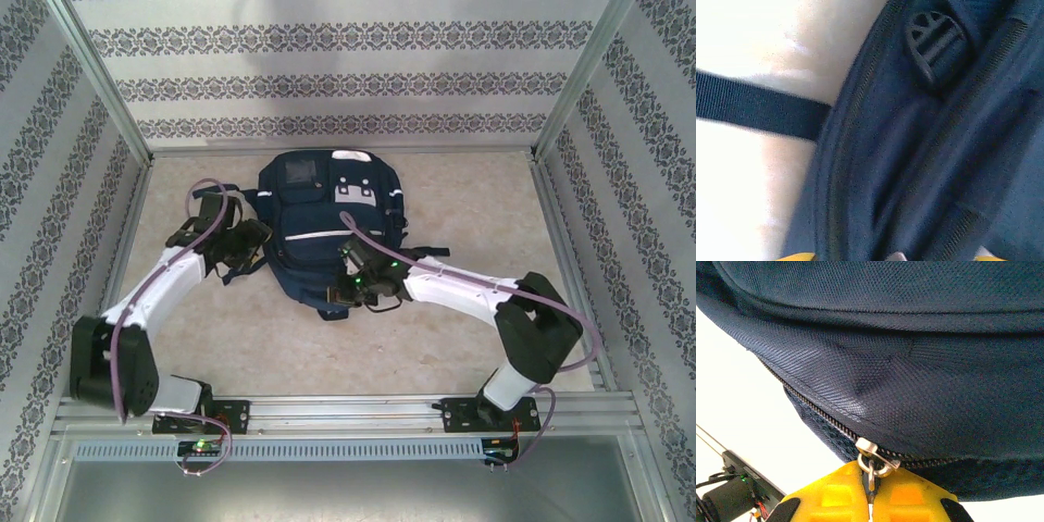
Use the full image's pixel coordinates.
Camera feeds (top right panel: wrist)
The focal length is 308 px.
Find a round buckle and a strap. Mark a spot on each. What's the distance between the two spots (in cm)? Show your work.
Round buckle: pixel (934, 43), depth ≈ 16.2 cm
Strap: pixel (727, 101), depth ≈ 16.6 cm
Offset in the image plane ≈ 11.6 cm
Depth offset = 16.6 - 16.2 = 0.4 cm
Straight-line distance = √(offset in the image plane² + depth offset²) = √(11.6² + 0.4²) = 11.6 cm
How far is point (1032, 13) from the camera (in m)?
0.156
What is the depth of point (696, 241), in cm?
17.6
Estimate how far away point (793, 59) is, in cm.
18.1
